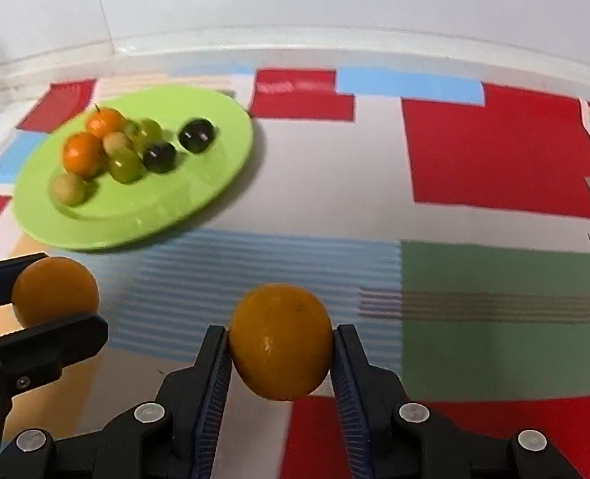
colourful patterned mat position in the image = (504, 144)
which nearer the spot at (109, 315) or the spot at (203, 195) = The spot at (109, 315)
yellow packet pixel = Not in this picture
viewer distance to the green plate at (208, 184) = 11.1 inches
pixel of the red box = Not found
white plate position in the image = White plate not found
